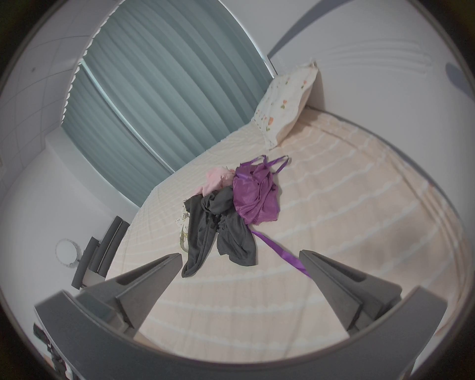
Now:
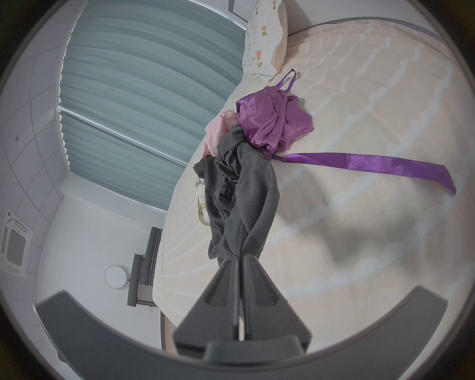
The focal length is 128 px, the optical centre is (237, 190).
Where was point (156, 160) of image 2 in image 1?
[146, 156]
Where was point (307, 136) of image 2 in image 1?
[271, 223]
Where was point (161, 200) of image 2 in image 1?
[136, 193]
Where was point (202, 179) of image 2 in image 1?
[189, 214]
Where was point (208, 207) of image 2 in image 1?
[189, 237]
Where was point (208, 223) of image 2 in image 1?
[186, 250]
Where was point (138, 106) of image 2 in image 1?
[151, 100]
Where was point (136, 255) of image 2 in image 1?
[92, 238]
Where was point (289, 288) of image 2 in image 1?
[233, 308]
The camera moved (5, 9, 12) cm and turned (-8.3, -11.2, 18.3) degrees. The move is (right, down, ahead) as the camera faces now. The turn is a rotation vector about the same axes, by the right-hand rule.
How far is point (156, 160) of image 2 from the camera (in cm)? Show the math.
Match in image 1: (146, 156)
Lens distortion: too large to triangulate
Depth by eye ≈ 174.7 cm
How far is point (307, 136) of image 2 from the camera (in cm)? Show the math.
Match in image 1: (271, 223)
Lens distortion: too large to triangulate
Depth by eye ≈ 19.2 cm
